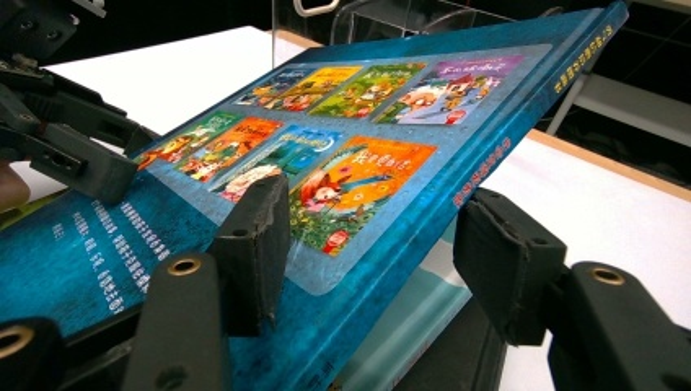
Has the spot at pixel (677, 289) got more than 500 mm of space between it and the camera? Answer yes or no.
no
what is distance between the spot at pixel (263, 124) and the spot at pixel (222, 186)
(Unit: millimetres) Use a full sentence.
The distance separating the spot at pixel (263, 124) and the spot at pixel (222, 186) is roughly 52 mm.
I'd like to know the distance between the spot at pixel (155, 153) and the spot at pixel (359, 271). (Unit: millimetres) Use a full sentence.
As the crow flies, the spot at pixel (155, 153) to the spot at pixel (359, 271) is 191 mm.
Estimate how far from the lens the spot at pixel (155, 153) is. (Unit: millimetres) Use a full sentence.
The spot at pixel (155, 153) appears at a camera distance of 219 mm.
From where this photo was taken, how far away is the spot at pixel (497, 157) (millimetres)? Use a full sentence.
The camera's distance to the spot at pixel (497, 157) comes out to 93 mm.
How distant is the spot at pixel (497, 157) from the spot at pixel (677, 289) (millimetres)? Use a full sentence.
Taking depth into account, the spot at pixel (677, 289) and the spot at pixel (497, 157) are 295 mm apart.
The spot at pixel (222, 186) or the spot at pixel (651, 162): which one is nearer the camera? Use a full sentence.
Between the spot at pixel (651, 162) and the spot at pixel (222, 186), the nearer to the camera turns out to be the spot at pixel (222, 186).
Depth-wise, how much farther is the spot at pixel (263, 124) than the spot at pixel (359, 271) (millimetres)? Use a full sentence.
In this image, the spot at pixel (263, 124) is behind the spot at pixel (359, 271) by roughly 114 mm.
